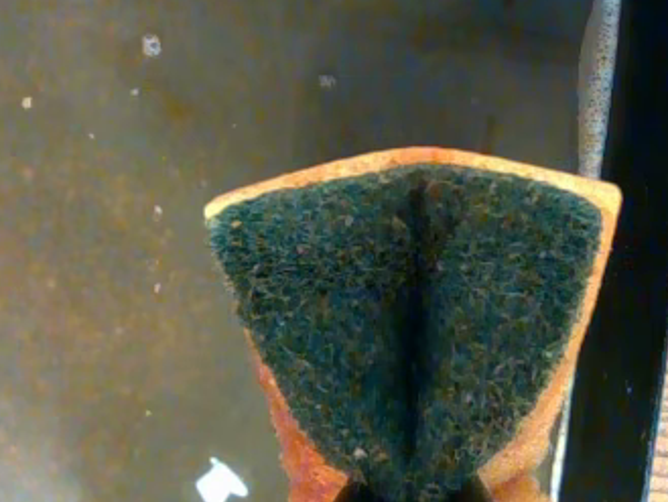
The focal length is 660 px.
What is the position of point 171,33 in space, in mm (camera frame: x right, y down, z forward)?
(-38, -52, 165)

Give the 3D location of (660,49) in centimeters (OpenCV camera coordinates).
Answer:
(7.3, -4.5, 14.0)

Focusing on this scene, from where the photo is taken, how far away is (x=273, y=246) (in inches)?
3.71

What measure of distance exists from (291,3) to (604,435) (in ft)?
0.419

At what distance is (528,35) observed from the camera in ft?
0.524

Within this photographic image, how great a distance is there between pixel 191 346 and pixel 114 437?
31mm

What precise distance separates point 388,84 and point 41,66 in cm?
8.3

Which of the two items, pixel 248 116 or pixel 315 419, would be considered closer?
pixel 315 419

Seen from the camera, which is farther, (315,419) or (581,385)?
(581,385)

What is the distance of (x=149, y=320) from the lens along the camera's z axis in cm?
17.1

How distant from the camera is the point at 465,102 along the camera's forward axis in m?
0.162

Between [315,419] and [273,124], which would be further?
[273,124]

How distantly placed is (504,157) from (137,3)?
0.096 meters

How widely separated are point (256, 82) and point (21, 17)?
57 mm

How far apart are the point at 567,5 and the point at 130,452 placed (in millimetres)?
157

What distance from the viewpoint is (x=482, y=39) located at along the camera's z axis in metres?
0.161

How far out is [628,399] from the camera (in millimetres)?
139

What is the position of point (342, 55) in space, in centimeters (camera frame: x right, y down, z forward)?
(0.3, -4.8, 16.3)

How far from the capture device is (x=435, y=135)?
0.535ft

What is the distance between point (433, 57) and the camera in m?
0.162

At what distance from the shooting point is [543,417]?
0.086 meters
